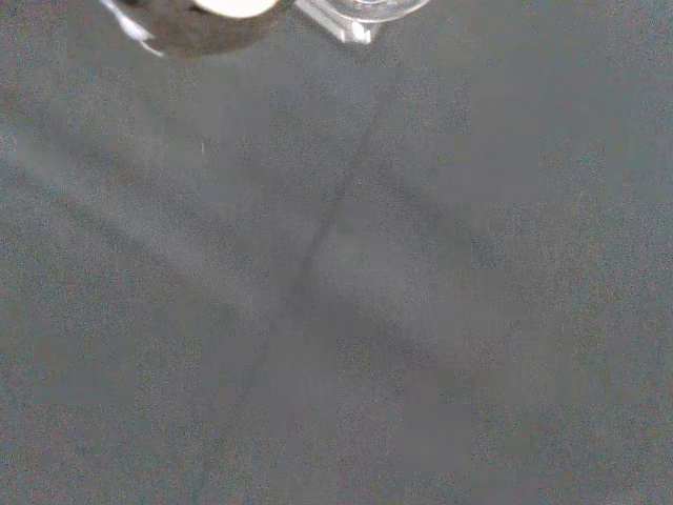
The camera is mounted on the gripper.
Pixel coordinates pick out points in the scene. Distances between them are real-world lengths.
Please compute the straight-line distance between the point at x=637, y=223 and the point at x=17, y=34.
14.8 in

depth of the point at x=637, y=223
17.0 in

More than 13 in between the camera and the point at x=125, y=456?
no

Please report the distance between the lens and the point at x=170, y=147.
11.4 in

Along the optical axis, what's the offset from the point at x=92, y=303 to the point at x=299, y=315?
1.5 in

